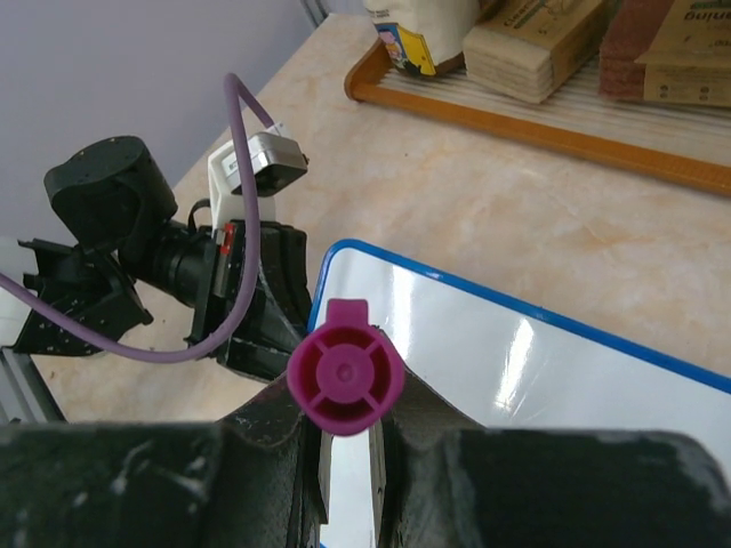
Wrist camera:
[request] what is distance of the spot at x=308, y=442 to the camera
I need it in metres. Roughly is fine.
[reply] about 0.07 metres
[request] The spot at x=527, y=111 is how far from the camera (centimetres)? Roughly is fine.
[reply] about 46 centimetres
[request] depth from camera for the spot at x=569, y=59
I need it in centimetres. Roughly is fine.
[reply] about 43 centimetres
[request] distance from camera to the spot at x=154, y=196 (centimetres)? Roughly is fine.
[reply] about 31 centimetres
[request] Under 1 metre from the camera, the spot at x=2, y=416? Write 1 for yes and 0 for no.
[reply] 1
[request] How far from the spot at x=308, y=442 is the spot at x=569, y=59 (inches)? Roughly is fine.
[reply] about 19 inches
